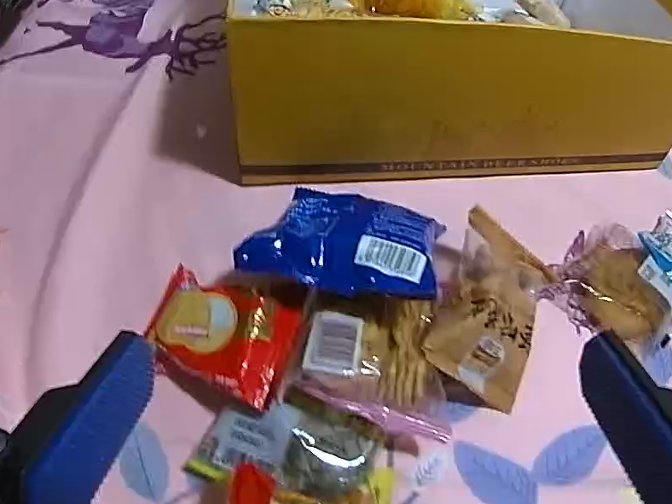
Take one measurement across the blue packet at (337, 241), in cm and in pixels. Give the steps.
True size: about 7.8 cm
Opposite edges: (272, 226), (433, 265)
Size in pixels = sqrt((433 - 272)^2 + (265 - 226)^2) = 166 px
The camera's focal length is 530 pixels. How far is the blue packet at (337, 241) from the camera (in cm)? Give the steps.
Depth = focal length * true size / size in pixels = 530 * 7.8 / 166 = 24.9 cm
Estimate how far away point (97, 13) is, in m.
0.455
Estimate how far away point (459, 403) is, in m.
0.248
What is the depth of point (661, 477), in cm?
6.9
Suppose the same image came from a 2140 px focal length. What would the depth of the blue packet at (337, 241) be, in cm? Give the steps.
Depth = focal length * true size / size in pixels = 2140 * 7.8 / 166 = 100.6 cm
